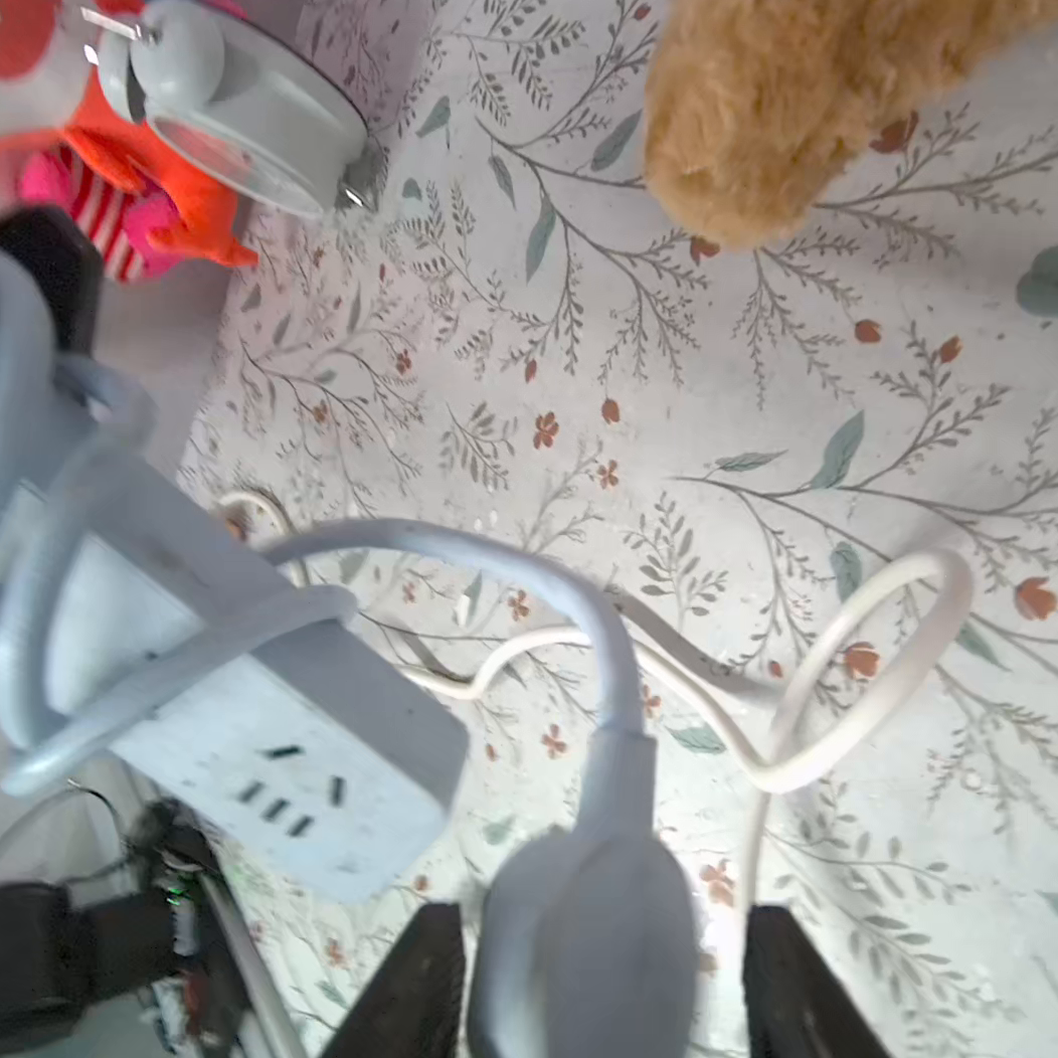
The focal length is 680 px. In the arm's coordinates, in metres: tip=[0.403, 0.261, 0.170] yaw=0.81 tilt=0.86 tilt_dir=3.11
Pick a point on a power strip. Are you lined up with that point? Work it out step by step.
Power strip: at (272, 723)
Spot straight below the gripper: (607, 947)
Offset right in the image ≈ -0.077 m
Offset up in the image ≈ 0.026 m
Image right, in the arm's axes = (cos(yaw), sin(yaw)) = (cos(0.81), sin(0.81)) = (0.689, 0.724)
Image up, in the arm's axes = (-sin(yaw), cos(yaw)) = (-0.724, 0.689)
Move = offset right × image right + offset up × image up = -0.077 × (0.689, 0.724) + 0.026 × (-0.724, 0.689) = (-0.072, -0.038) m
Target = tip + move = (0.403, 0.261) + (-0.072, -0.038) = (0.331, 0.223) m
Length of the move = √((-0.072)² + (-0.038)²) = 0.081 m
Lined up (within 0.02 m)? 0.081 ≥ 0.02, so no
